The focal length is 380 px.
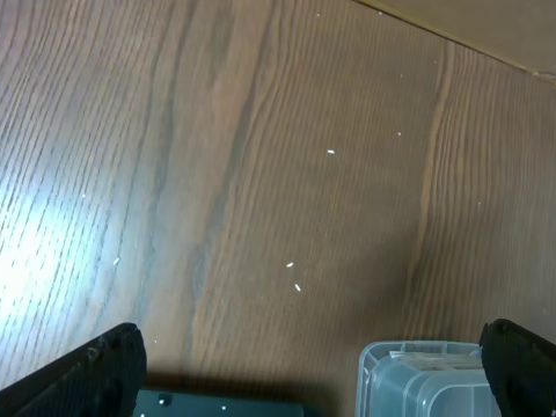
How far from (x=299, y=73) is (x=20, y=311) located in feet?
0.982

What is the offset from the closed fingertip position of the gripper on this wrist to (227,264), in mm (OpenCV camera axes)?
(-49, 14, 230)

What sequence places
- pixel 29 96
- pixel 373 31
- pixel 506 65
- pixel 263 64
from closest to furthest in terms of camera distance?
pixel 29 96 → pixel 263 64 → pixel 373 31 → pixel 506 65

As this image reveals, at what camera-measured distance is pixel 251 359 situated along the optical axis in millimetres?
320

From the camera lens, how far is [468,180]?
0.382m

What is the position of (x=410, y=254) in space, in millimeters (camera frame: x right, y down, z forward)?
(131, 45, 360)

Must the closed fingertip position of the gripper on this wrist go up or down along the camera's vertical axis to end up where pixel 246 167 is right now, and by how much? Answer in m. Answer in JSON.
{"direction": "up", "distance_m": 0.070}

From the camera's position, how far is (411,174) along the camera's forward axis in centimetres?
36.9

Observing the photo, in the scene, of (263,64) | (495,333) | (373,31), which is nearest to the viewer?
(495,333)

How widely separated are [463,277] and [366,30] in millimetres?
271

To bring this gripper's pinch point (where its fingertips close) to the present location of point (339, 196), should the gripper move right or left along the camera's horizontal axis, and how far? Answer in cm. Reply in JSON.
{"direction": "right", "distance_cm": 5.1}

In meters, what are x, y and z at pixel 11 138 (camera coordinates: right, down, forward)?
(-0.203, -0.053, 0.303)

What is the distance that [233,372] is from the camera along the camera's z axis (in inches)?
12.46

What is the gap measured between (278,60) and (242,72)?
36 millimetres

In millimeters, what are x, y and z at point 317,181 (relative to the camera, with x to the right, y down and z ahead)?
(38, -25, 349)

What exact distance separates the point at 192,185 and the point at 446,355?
28.4 centimetres

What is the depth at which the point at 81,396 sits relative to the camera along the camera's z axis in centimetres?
7.4

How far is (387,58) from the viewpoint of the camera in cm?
37.7

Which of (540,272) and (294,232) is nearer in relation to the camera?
(294,232)

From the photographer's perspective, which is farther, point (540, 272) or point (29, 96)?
point (540, 272)

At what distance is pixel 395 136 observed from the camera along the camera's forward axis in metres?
0.369

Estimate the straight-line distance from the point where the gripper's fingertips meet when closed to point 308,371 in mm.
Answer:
259

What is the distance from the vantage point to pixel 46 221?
30.2 cm

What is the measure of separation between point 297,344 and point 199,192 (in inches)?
6.15

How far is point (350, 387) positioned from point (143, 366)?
0.281 m

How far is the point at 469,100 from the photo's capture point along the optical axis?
0.392 meters
